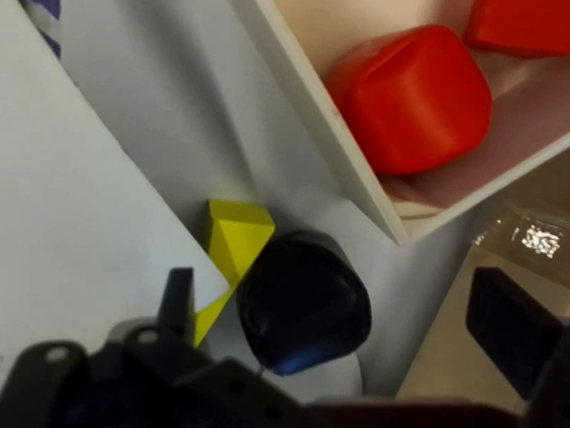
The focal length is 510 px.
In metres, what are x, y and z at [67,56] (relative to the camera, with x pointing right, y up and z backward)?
(-0.082, 0.059, -0.187)

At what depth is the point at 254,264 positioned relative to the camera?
0.21 meters

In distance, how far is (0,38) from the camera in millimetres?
141

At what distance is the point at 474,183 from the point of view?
0.616 ft

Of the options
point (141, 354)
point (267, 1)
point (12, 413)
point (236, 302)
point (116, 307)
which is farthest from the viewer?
point (236, 302)

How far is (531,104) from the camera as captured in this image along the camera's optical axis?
0.711 ft

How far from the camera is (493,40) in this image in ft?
0.67

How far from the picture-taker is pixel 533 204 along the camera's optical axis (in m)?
0.23

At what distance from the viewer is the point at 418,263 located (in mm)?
253

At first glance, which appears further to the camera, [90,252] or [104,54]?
[104,54]

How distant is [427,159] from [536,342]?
0.08m

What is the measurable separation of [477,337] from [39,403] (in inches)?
4.91

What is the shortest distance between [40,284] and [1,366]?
3.8 centimetres

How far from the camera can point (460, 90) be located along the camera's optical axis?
0.19 metres

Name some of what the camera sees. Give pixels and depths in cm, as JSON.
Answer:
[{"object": "cardboard", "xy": [564, 214], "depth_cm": 22.2}, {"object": "wooden box", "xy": [322, 111], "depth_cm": 16.2}]

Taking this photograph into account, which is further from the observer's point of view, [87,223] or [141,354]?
[87,223]

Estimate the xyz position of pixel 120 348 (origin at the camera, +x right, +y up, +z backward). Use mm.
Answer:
(-37, -30, -110)

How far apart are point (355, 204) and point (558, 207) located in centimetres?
8.2
